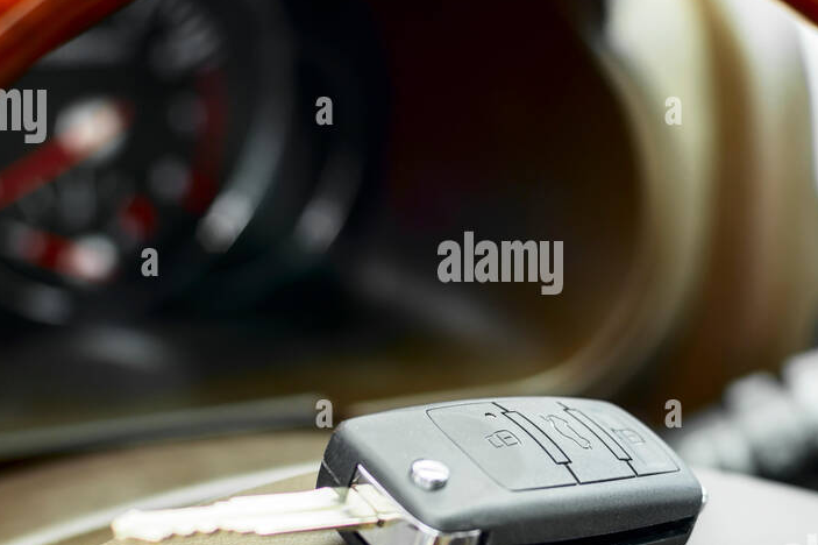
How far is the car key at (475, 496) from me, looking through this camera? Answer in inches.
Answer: 17.6 in
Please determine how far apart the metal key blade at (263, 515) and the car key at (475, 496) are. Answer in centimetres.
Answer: 4.6 cm
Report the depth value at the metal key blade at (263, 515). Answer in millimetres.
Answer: 435 mm
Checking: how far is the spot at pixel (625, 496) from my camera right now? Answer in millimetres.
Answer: 463 mm
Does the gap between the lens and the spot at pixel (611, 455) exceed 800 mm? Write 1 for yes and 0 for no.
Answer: 0
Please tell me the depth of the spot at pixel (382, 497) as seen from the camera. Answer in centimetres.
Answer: 44.8 cm
